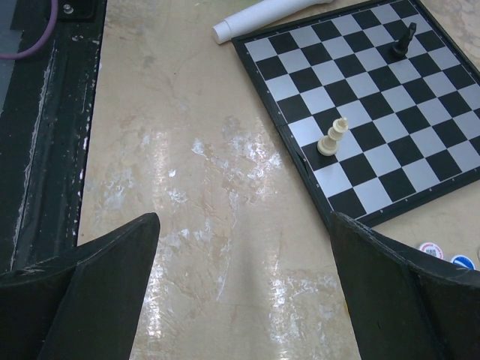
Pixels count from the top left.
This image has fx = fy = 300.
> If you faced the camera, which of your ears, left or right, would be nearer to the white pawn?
left
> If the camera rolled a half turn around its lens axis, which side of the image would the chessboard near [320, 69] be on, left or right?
left
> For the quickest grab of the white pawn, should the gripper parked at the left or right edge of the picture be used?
right
